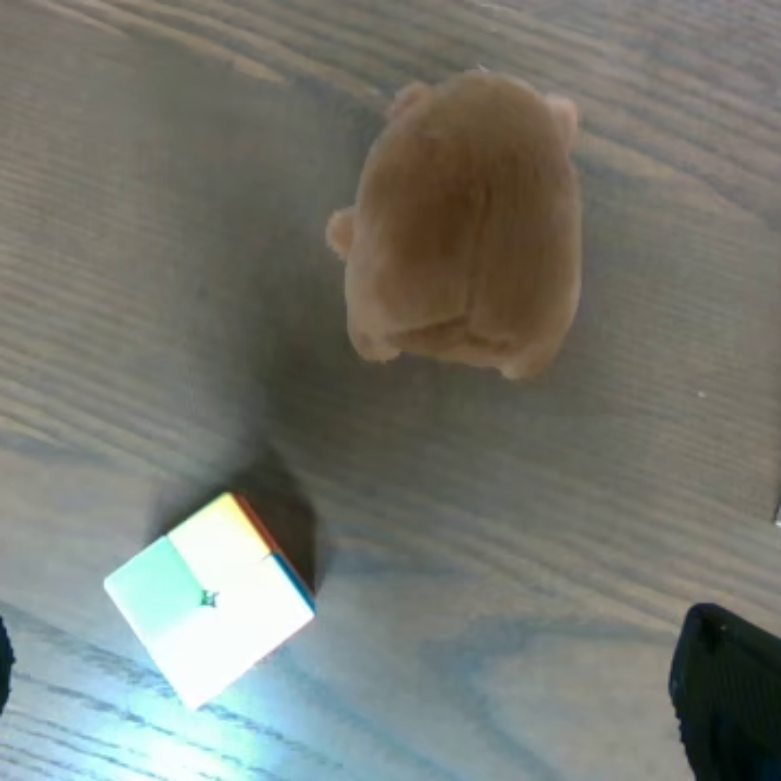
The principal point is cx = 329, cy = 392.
(1) Give the coordinates of the plush relative to where the fingertips meet when the gripper is closed, in m, camera axes x right, y down, z forward.
Solution: 0.039, -0.082, 0.129
